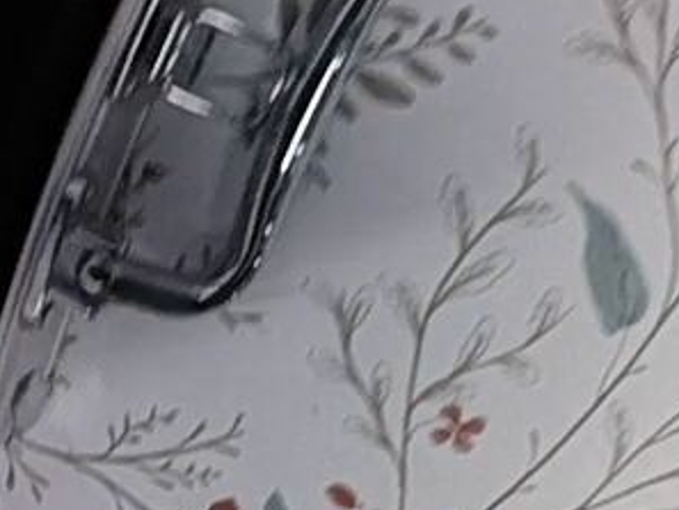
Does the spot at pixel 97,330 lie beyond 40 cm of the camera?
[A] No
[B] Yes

A

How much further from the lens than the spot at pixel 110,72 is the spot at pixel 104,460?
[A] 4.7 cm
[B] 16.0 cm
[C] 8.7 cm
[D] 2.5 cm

A

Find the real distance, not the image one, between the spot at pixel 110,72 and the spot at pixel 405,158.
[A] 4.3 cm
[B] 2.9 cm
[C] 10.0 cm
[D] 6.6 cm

D

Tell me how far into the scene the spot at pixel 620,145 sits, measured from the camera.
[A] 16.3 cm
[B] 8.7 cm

A

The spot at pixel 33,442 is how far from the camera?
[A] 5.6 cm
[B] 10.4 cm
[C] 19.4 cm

C

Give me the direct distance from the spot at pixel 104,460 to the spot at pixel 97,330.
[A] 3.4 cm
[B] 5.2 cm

A

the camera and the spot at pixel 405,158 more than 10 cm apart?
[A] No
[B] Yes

B

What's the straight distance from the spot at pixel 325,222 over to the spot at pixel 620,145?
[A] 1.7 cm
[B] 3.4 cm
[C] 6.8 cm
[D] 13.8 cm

C

